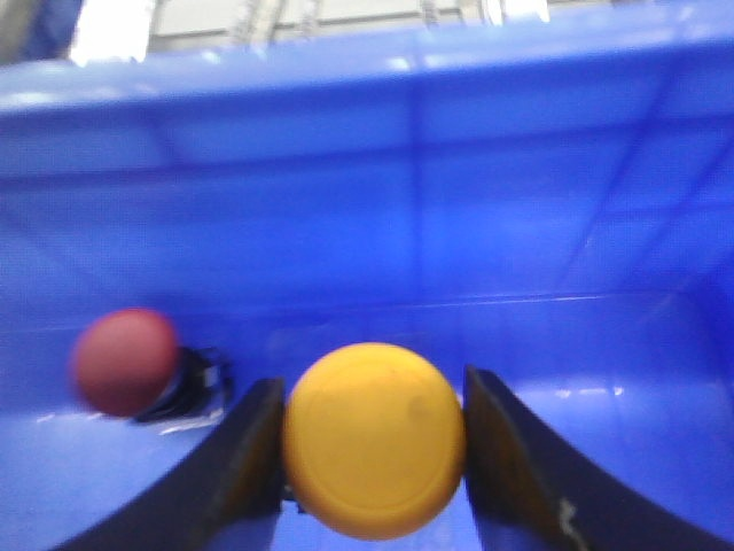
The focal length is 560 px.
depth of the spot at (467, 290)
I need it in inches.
9.6 in
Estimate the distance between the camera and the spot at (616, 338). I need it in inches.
9.8 in
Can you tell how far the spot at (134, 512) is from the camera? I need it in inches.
2.8 in
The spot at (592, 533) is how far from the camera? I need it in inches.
2.5 in
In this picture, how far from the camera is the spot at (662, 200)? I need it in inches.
7.2 in
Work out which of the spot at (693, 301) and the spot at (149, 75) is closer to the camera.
the spot at (149, 75)
